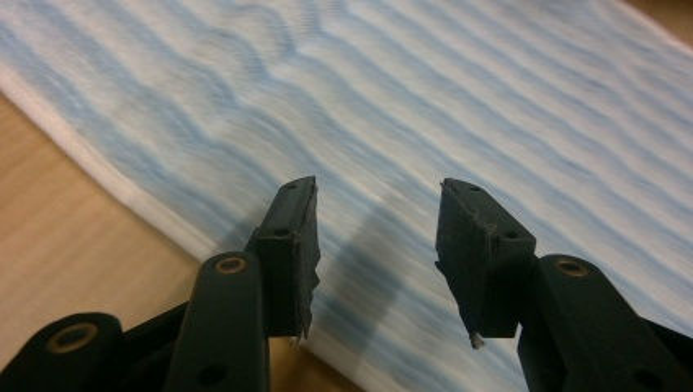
Seen from the camera, point (48, 209) lies at a depth of 115 millimeters.
Along the camera's viewing axis, point (187, 273) is 115 millimeters out.
The striped towel seen at (456, 105) is at a depth of 165 millimeters.
When point (330, 61) and point (129, 296) are compared by camera distance, the farther is point (330, 61).
distance from the striped towel seen at (456, 105) to point (95, 97) is roughly 149 millimeters
The vector from point (187, 273) to point (491, 361) has a length of 107 millimeters.
Point (491, 361) has a depth from the camera of 121 millimeters.
